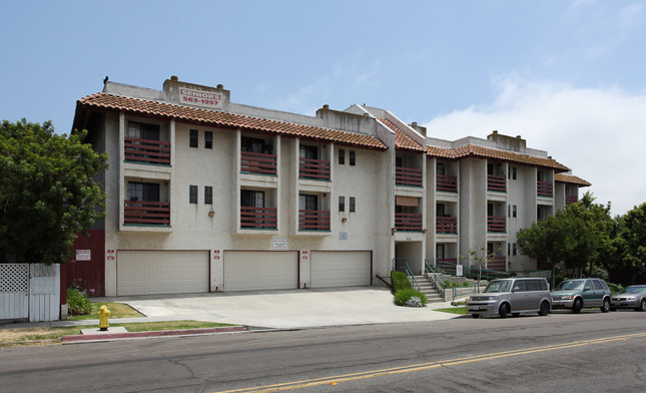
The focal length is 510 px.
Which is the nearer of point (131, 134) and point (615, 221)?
point (131, 134)

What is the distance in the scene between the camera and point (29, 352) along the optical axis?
1152cm

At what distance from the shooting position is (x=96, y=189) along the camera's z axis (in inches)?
629

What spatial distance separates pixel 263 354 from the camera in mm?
11099

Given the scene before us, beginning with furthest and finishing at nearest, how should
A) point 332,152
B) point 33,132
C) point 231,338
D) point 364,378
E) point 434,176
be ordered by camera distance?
point 434,176
point 332,152
point 33,132
point 231,338
point 364,378

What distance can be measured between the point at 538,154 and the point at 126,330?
33937 millimetres

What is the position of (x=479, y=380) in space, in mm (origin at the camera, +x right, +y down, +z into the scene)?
(2721, 3200, 8877)

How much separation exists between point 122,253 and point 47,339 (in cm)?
951

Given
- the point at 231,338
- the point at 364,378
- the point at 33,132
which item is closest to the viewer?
the point at 364,378

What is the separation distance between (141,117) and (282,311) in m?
10.8

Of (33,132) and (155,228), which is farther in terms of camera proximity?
(155,228)

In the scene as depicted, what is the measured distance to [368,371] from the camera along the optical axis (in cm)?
938

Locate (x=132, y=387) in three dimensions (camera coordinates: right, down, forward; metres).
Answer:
(-3.03, 3.04, 8.12)

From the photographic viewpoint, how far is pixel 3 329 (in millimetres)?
14326

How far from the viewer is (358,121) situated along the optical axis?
30.2 meters

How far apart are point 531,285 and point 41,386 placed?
61.0ft

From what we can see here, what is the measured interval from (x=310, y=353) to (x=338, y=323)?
624cm

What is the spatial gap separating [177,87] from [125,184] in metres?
5.30

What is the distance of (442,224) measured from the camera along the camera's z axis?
3302cm

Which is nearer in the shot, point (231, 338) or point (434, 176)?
point (231, 338)

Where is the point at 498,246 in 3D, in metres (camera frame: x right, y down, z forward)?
(12.13, 3.43, 35.30)

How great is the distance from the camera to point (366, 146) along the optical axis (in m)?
28.3

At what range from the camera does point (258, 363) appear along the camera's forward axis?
1004 cm
